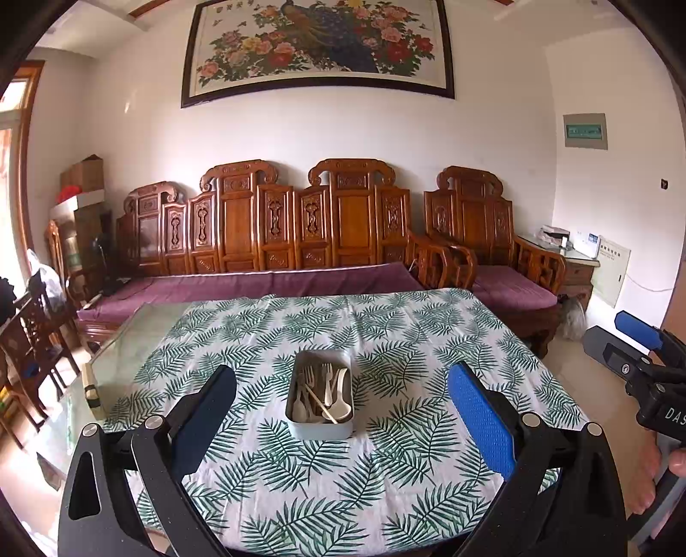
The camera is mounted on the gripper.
<question>Compared with the spot at (179, 125), is the leaf-print tablecloth at pixel (386, 471) closer to the camera?
A. No B. Yes</question>
<answer>B</answer>
<question>I need to know which is nearer the camera, the spot at (351, 398) or the spot at (543, 290).
A. the spot at (543, 290) B. the spot at (351, 398)</question>
<answer>B</answer>
<question>For the spot at (221, 318) and the spot at (503, 227), which is farther from the camera?
A. the spot at (503, 227) B. the spot at (221, 318)</question>
<answer>A</answer>
